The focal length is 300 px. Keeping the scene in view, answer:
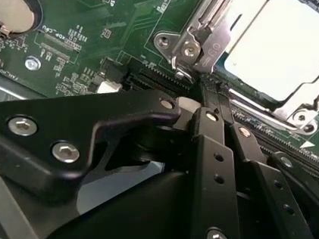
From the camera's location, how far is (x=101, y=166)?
0.318ft

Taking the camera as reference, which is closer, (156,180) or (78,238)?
(78,238)

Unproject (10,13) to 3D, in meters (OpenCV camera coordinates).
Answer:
(-0.067, -0.048, 0.141)

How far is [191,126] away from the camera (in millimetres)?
114

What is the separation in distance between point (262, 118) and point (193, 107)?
0.173ft

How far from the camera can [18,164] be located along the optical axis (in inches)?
2.68

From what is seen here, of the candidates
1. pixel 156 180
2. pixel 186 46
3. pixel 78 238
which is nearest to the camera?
pixel 78 238

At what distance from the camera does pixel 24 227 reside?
0.218ft

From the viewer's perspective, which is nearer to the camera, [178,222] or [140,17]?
[178,222]

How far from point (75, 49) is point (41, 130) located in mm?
88

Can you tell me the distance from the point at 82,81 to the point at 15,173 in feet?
0.328

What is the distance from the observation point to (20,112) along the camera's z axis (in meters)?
0.077

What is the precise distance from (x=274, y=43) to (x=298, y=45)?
0.037ft

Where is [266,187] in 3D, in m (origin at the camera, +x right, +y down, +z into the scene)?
(0.032, 0.020, 0.087)

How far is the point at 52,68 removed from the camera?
162mm

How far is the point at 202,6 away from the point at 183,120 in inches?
2.04

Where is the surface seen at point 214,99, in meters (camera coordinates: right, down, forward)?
(0.025, -0.009, 0.136)

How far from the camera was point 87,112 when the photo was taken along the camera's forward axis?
0.288ft

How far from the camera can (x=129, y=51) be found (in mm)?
150

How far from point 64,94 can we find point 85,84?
1.5 cm

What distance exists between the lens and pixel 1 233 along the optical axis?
0.263 feet

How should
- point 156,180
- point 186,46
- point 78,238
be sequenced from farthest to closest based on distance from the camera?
point 186,46, point 156,180, point 78,238
